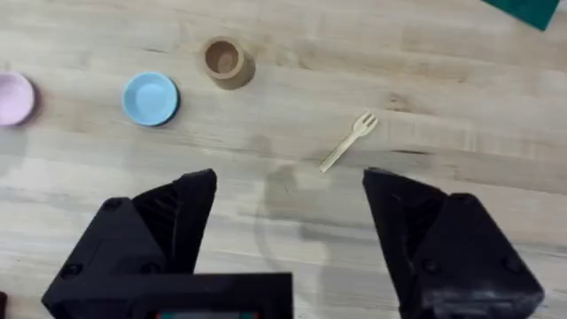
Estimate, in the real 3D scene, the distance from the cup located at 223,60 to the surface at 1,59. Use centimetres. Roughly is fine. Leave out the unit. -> 33
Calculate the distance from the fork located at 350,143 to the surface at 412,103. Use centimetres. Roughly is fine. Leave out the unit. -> 11
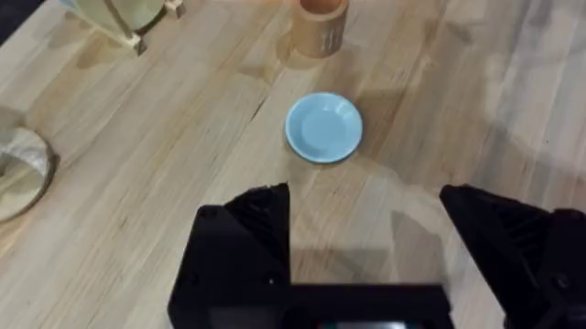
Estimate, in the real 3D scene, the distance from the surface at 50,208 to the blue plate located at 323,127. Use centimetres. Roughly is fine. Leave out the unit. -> 28
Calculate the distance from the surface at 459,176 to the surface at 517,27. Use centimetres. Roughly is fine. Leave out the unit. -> 21
